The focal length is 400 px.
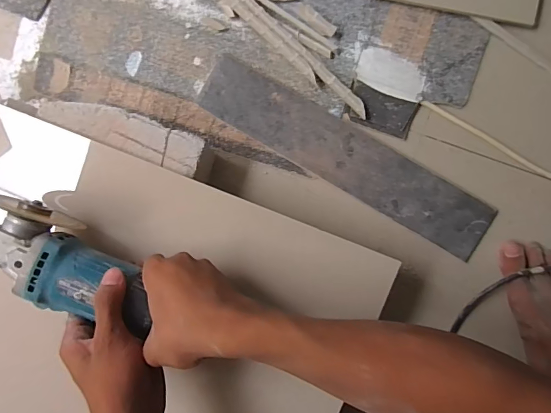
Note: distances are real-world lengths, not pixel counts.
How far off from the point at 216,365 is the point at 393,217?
28.0cm

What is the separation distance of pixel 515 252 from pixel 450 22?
294mm

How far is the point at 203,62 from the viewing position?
0.513 m

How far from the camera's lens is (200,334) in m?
0.322

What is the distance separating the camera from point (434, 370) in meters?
0.288

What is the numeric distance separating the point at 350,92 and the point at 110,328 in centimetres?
37.0

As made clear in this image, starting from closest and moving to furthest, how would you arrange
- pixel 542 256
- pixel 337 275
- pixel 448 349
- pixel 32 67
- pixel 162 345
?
pixel 448 349 → pixel 162 345 → pixel 337 275 → pixel 542 256 → pixel 32 67

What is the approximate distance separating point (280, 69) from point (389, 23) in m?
0.145

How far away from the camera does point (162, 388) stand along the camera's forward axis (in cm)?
38.3

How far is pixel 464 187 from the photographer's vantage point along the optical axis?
49.7 cm

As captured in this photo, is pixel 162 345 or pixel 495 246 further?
pixel 495 246

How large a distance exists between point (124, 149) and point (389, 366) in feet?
1.158

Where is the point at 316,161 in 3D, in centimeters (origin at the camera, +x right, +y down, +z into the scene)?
(5.2, -5.7, 50.2)

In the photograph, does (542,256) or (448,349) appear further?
(542,256)

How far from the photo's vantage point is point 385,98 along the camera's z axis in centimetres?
49.3

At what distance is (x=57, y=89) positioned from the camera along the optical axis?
0.535 m

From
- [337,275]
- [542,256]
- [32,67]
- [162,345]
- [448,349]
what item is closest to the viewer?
[448,349]

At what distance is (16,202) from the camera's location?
39.9 cm

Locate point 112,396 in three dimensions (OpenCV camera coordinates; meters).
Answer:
(-0.138, 0.161, 0.339)

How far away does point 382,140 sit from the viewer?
50.2 cm

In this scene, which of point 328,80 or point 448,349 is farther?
point 328,80

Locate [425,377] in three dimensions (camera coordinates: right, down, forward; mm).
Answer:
(110, 125, 289)

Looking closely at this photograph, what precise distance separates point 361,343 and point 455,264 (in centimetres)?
25.8
